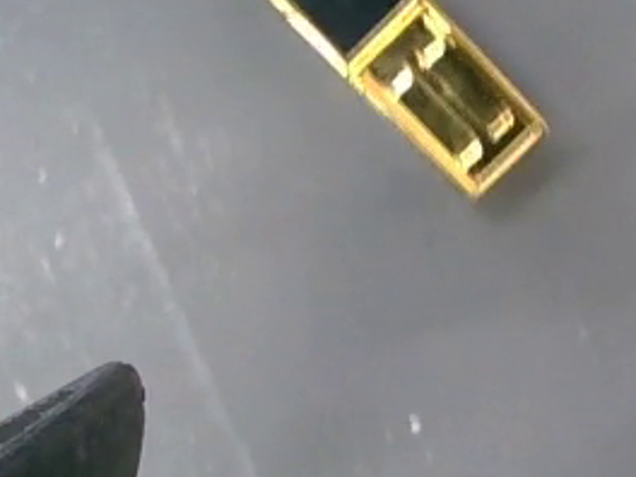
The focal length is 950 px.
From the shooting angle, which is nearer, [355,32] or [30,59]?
[355,32]

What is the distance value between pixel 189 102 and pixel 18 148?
0.040 meters

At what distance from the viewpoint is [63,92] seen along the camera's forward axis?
218mm

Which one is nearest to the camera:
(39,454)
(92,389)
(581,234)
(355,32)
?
(39,454)

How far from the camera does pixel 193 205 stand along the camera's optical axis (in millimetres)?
219

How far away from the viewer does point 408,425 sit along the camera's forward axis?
0.222 metres

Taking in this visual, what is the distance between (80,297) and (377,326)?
68 mm

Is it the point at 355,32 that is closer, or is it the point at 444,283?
the point at 355,32

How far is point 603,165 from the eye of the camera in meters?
0.212

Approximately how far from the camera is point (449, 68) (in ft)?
0.627

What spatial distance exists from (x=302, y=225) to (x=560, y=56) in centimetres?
7.0

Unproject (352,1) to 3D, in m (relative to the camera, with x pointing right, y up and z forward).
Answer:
(0.007, 0.047, 0.190)

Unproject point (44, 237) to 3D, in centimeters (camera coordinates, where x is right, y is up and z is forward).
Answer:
(-6.1, 0.0, 22.3)

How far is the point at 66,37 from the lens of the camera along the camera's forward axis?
0.711 feet

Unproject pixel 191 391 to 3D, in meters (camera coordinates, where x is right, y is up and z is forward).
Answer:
(-0.029, -0.036, 0.225)

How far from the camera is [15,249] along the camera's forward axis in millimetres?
223

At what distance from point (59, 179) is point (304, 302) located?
0.203ft

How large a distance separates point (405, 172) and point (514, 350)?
0.161ft

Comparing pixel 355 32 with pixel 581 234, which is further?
pixel 581 234

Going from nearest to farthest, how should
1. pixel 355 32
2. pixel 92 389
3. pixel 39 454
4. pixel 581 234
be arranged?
1. pixel 39 454
2. pixel 92 389
3. pixel 355 32
4. pixel 581 234

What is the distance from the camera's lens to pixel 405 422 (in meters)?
0.222

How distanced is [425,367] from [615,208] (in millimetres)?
58

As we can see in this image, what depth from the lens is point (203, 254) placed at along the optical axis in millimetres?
221
